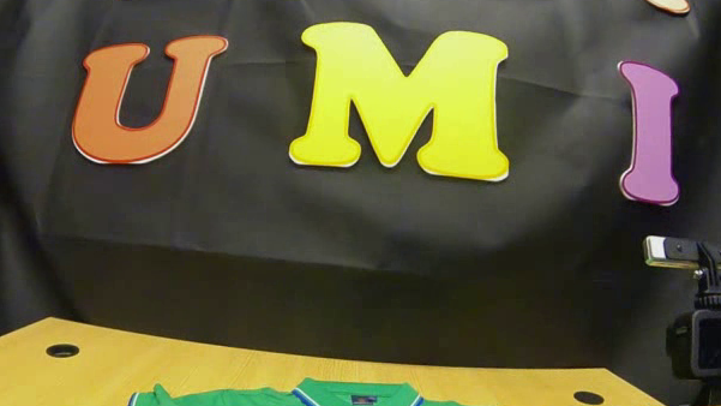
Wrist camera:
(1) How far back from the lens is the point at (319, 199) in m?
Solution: 0.583 m.
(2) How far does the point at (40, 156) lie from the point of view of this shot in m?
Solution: 0.535 m.
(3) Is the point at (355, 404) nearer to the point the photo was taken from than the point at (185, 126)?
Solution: Yes.
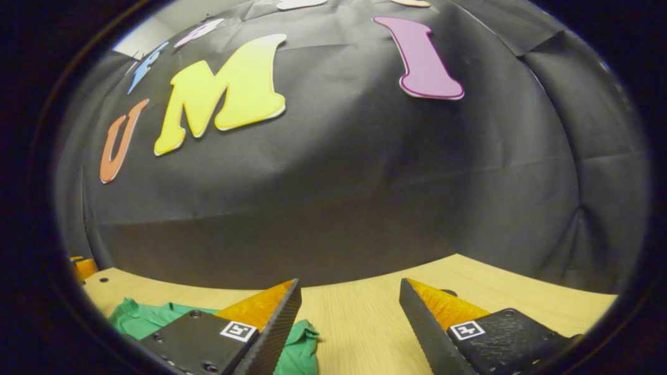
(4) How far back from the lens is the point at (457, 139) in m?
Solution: 0.317 m.
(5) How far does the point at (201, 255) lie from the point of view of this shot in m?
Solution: 0.316 m.
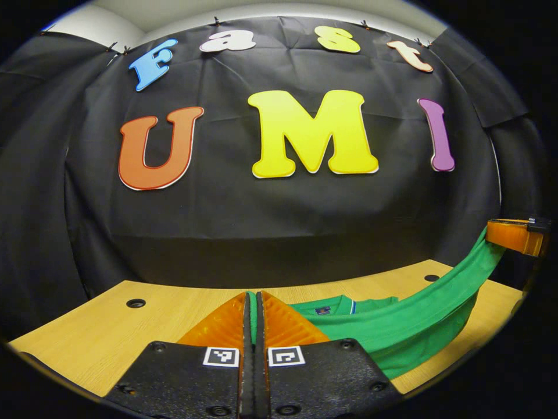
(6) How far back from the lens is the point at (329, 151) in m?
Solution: 0.452 m.
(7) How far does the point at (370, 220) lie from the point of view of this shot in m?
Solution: 0.448 m.
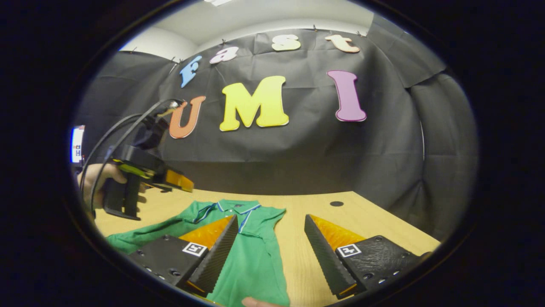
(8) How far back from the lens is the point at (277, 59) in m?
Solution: 0.623 m.
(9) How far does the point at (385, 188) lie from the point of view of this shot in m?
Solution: 0.474 m.
